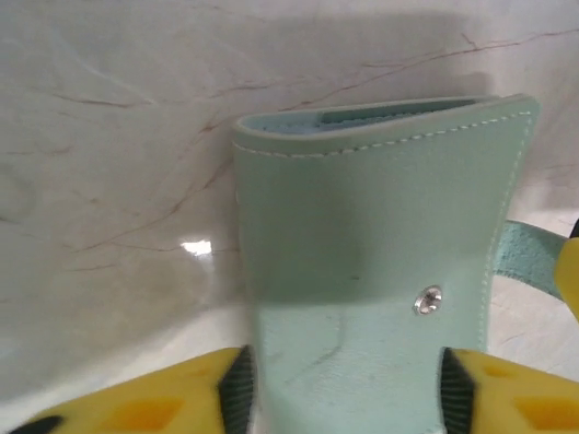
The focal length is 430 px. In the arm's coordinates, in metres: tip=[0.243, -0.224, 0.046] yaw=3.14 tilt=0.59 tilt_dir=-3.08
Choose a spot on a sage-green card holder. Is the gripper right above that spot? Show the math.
Sage-green card holder: pixel (373, 241)
Going straight down, the gripper lands at: (316, 337)
Error right in the image ≈ 0.013 m
Error up in the image ≈ 0.025 m
Image right, in the arm's axes = (cos(yaw), sin(yaw)) = (cos(3.14), sin(3.14)) = (-1.000, 0.002)
Image up, in the arm's axes = (-sin(yaw), cos(yaw)) = (-0.002, -1.000)
Move = error right × image right + error up × image up = 0.013 × (-1.000, 0.002) + 0.025 × (-0.002, -1.000) = (-0.013, -0.025) m
New position = tip + move = (0.243, -0.224) + (-0.013, -0.025) = (0.230, -0.249) m
Length of the move = √((-0.013)² + (-0.025)²) = 0.028 m
Lined up (within 0.02 m)? 0.028 ≥ 0.02, so no
